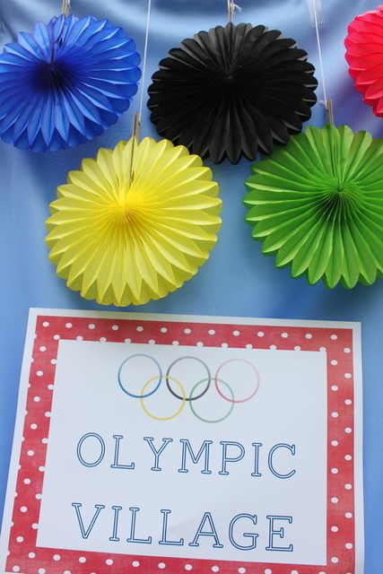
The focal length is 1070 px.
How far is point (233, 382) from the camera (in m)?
0.996
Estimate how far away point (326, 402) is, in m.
0.987
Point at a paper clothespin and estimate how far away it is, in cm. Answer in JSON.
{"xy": [134, 143], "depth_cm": 101.1}
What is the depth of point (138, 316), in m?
1.020
